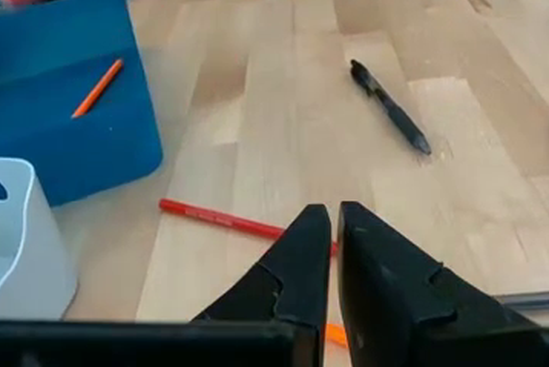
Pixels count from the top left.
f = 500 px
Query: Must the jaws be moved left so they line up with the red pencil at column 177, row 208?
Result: Yes.
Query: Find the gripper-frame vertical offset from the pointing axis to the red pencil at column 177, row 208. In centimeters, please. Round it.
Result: Down 10 centimeters.
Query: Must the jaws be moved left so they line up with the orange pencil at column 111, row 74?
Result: Yes.
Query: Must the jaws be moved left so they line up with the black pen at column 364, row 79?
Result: No.
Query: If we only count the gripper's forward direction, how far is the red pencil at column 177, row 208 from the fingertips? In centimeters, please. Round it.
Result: 20 centimeters.
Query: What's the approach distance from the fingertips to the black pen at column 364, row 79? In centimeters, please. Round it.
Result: 31 centimeters.
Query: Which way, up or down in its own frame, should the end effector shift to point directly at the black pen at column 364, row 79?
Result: Down.
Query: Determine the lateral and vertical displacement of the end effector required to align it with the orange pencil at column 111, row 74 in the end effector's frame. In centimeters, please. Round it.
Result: Left 18 centimeters / down 5 centimeters.
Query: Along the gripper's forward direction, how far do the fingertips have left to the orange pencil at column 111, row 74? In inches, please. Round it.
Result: 15 inches.
